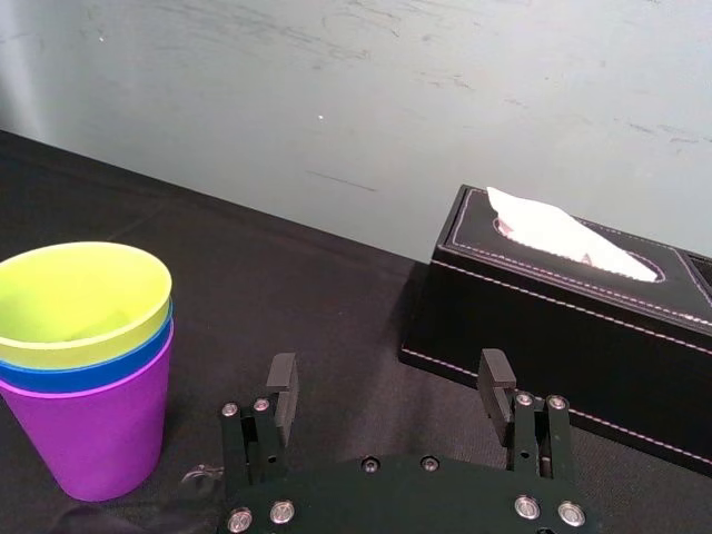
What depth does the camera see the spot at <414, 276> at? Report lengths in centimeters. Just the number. 40.9
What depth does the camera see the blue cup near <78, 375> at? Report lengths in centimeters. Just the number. 13.9
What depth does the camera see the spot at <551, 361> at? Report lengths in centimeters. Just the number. 26.9
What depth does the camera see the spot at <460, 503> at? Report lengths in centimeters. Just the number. 11.5
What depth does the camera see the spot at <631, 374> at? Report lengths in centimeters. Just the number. 25.6
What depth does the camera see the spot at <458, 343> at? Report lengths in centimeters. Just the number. 28.6
